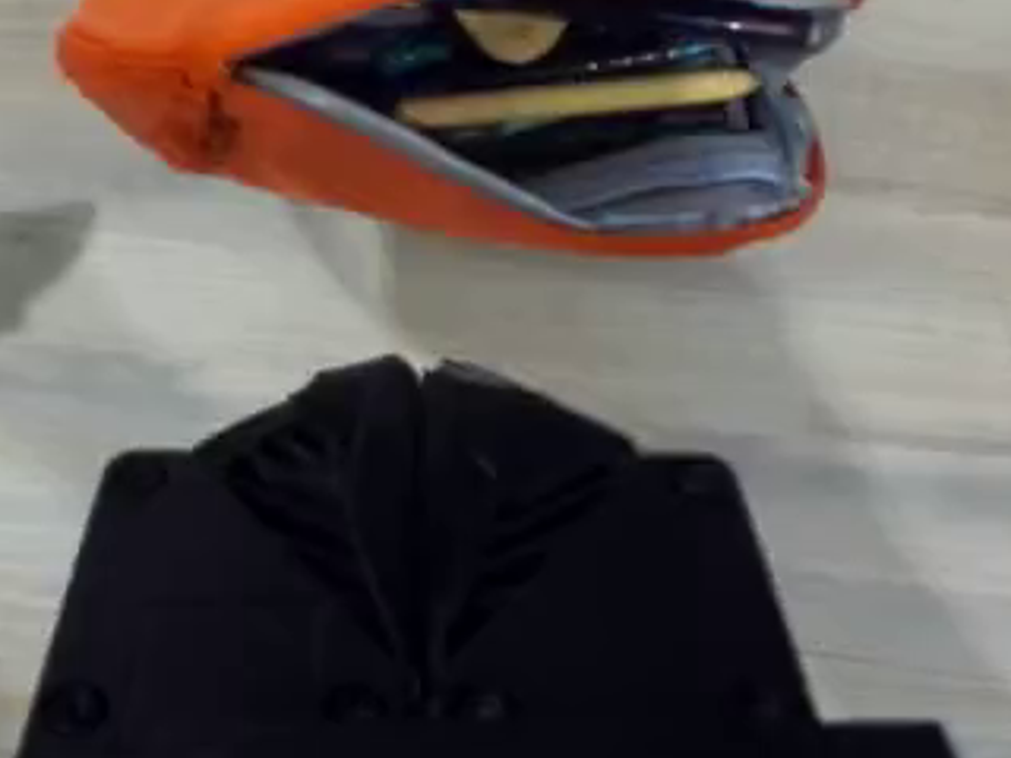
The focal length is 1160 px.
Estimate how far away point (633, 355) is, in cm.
41.9
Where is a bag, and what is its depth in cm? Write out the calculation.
Location: (469, 58)
Endpoints: (69, 20), (790, 86)
Size in the image = √((790 − 69)² + (86 − 20)²) = 724 px
Physical size ≈ 21.4 cm
Depth = focal length × physical size ÷ size in the image = 1160 × 21.4 ÷ 724 = 34.3 cm
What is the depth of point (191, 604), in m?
0.147
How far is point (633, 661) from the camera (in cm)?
13.7
